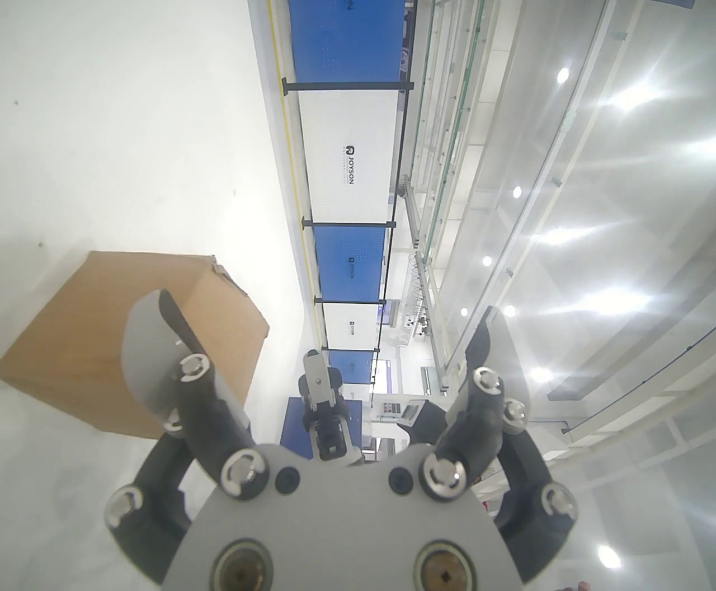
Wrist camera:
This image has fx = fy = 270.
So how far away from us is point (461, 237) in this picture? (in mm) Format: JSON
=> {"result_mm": 6015}
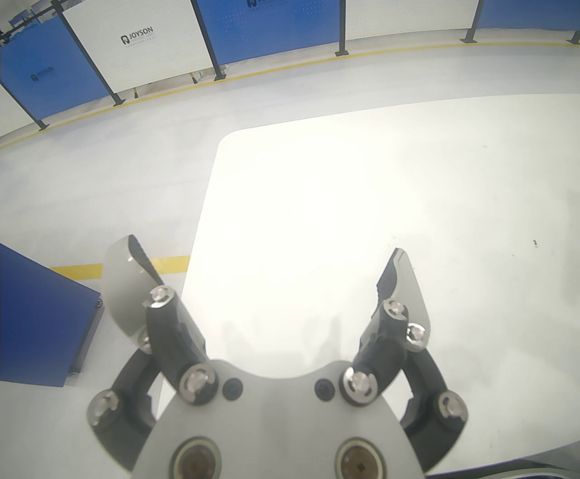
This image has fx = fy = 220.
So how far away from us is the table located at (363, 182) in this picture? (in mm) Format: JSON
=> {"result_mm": 370}
